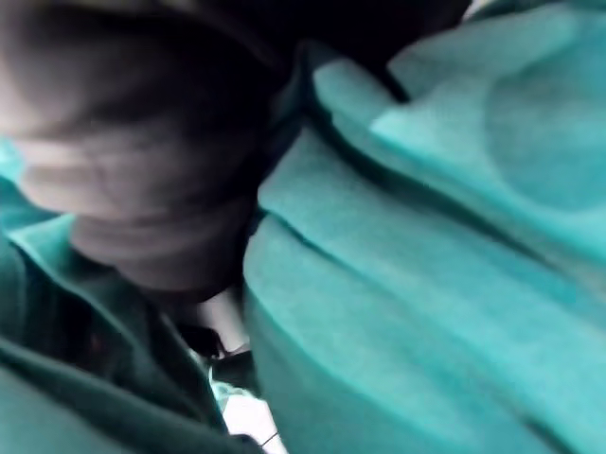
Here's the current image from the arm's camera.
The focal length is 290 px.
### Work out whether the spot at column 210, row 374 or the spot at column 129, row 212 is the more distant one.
I'd go with the spot at column 210, row 374.

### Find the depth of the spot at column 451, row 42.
Approximately 52 mm.

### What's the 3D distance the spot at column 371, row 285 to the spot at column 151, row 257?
Best guess: 48 mm.

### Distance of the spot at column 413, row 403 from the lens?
About 46 mm from the camera.

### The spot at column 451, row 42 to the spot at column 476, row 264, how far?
Just about 41 mm.

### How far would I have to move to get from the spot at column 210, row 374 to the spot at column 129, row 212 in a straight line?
Looks like 57 mm.

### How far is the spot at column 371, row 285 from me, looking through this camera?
It's 51 mm away.

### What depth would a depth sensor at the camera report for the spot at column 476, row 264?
That's 47 mm.

